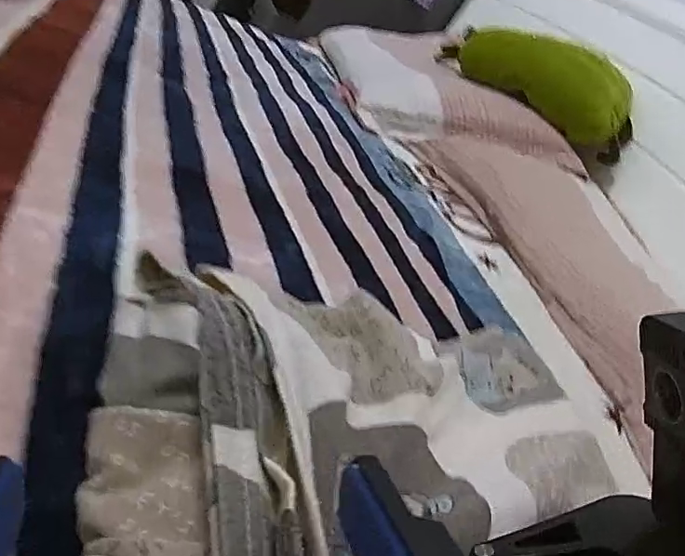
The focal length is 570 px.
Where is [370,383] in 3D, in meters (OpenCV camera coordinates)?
(0.013, 0.044, 0.238)

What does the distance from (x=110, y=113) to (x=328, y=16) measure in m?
1.228

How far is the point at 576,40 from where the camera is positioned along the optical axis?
123.6 cm

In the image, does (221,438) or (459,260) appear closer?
(221,438)

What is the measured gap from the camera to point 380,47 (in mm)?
1228

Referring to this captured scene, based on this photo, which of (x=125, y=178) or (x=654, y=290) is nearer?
(x=125, y=178)

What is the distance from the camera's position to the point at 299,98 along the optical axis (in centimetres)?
89.4

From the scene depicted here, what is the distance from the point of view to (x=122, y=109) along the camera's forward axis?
0.476 metres

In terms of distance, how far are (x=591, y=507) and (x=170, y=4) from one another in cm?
123.0

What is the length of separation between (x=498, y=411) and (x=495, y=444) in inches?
1.23

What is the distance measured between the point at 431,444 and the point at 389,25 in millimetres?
1574

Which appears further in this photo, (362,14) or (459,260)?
(362,14)

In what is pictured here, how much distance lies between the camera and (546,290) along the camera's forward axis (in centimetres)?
68.0

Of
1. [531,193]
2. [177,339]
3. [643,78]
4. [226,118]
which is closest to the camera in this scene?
[177,339]

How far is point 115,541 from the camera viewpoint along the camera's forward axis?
0.429ft

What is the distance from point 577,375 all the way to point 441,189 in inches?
15.09

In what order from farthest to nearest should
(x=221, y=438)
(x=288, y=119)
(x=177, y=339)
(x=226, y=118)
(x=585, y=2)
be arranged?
(x=585, y=2)
(x=288, y=119)
(x=226, y=118)
(x=177, y=339)
(x=221, y=438)

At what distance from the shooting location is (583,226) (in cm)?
81.3

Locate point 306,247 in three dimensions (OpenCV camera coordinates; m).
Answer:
(-0.027, -0.023, 0.434)

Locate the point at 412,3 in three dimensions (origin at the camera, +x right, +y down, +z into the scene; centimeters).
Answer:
(25.3, -80.7, 156.5)

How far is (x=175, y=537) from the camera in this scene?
0.134m

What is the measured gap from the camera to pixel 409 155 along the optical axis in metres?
0.924

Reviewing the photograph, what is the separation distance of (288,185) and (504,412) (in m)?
0.318
